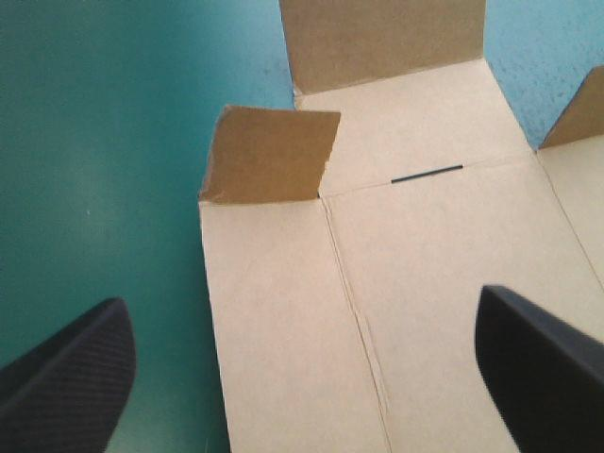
How far away from the viewer does point (75, 62) sit? Tell me briefly.
Answer:
Maybe 0.458 m.
Depth of point (129, 23) from the viewer? Tell me briefly.
Answer:
0.478 m.
Let me know the depth of point (514, 126). Tell me briefly.
Answer:
Around 0.402 m.
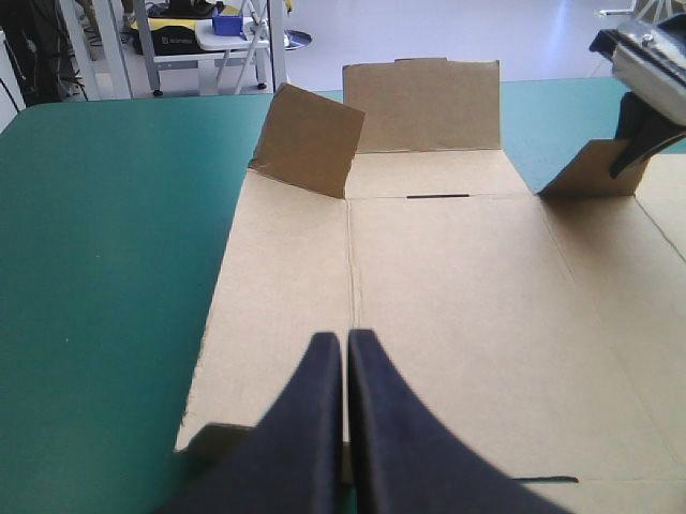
How far away from the viewer does point (604, 114) sit? Tell me briefly.
Answer:
Maybe 0.705 m.
Depth of point (523, 27) from the viewer? Tell me briefly.
Answer:
3.512 m.
Let me know the depth of point (494, 442). Tell me briefly.
Answer:
Around 0.263 m.
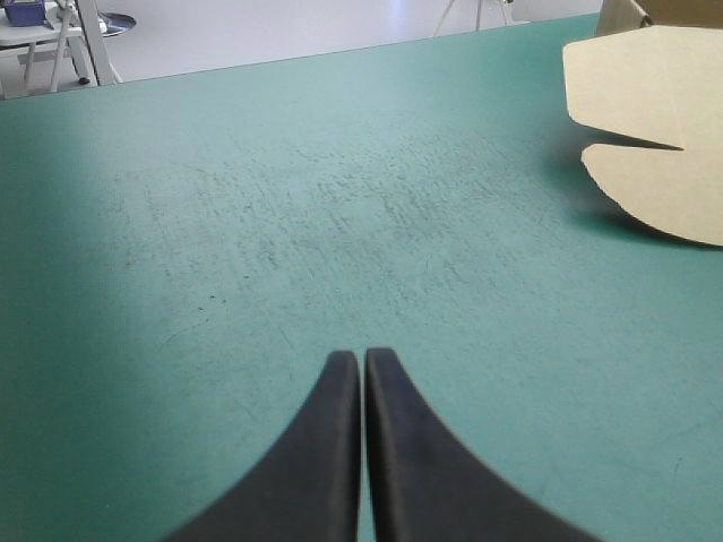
How far away from the viewer does point (467, 463) sit? Tell me briefly.
Answer:
Maybe 0.076 m.
Depth of point (303, 139) from the viewer? Tell me briefly.
Answer:
0.592 m.
Let me know the depth of point (222, 516). Tell me briefly.
Answer:
Around 0.065 m.
